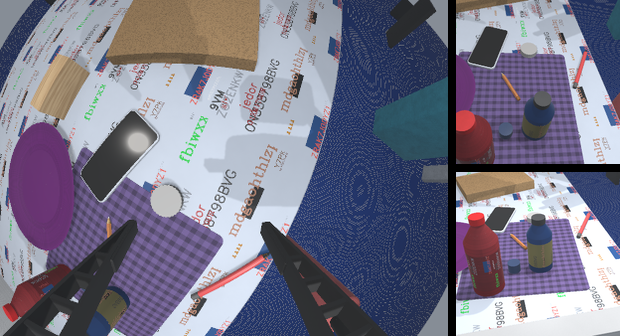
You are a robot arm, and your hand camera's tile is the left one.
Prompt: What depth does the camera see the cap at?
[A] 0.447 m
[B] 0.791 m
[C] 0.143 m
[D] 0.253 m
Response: [D] 0.253 m

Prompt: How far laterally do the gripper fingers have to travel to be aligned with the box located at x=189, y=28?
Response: 0.016 m to the left

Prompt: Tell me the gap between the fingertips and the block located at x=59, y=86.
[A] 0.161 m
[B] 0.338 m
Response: [B] 0.338 m

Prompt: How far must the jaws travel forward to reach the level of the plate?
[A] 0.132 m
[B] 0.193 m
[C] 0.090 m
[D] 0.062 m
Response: [B] 0.193 m

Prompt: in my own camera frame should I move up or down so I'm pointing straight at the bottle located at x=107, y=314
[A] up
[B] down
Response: [B] down

